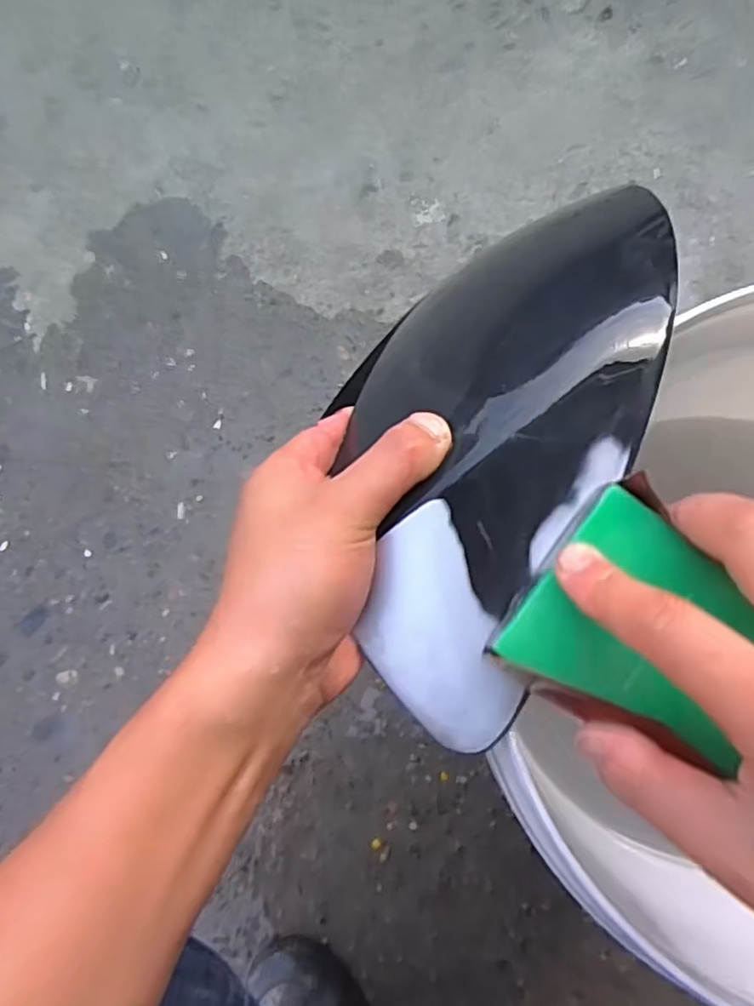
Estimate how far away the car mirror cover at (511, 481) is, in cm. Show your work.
Edges: (639, 185), (403, 707)
Real size ≈ 23.5 cm
Apparent size = √((639 − 403)² + (707 − 185)²) = 573 px
Focal length ≈ 660 px
Distance = focal length × real size ÷ apparent size = 660 × 23.5 ÷ 573 = 27.1 cm
